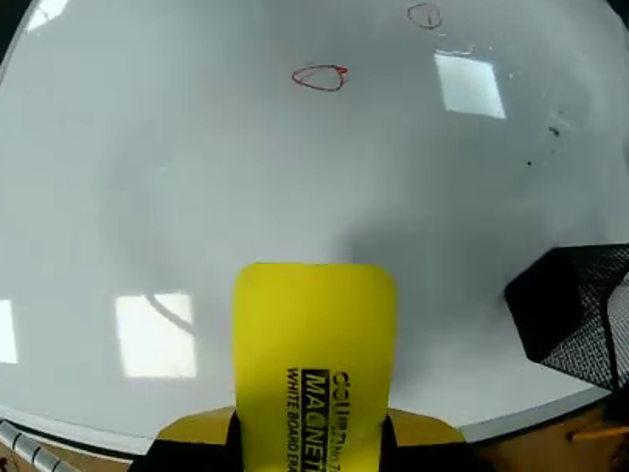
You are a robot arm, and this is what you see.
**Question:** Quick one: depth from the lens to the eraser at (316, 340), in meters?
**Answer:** It's 0.085 meters away.

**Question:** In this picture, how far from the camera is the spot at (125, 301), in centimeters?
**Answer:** It's about 19.2 centimeters away.

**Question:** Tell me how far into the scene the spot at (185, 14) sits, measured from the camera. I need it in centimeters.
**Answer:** It's roughly 21.6 centimeters from the lens.

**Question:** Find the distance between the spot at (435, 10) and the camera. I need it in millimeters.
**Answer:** 229 millimeters from the camera.

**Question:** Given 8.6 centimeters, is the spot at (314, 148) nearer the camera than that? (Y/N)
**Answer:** N.

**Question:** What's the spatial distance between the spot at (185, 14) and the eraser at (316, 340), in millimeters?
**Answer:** Approximately 277 millimeters.

